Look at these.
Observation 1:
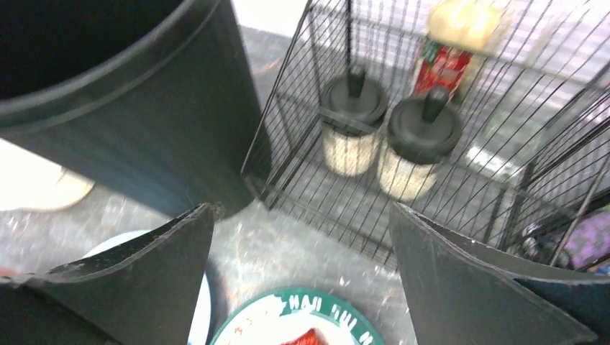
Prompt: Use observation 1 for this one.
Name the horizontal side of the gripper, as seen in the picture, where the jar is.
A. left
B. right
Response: B.

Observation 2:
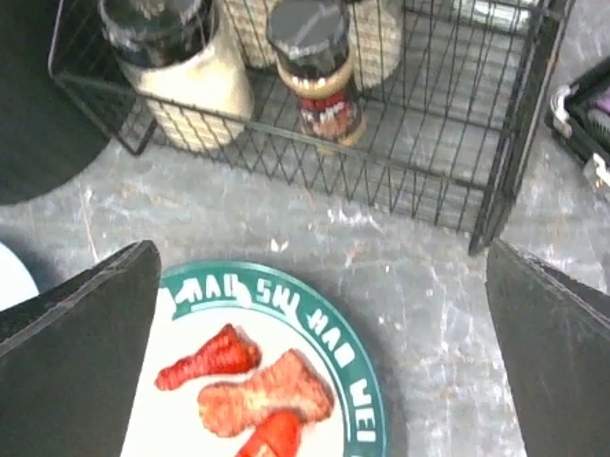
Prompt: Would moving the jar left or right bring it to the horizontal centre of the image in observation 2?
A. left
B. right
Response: B.

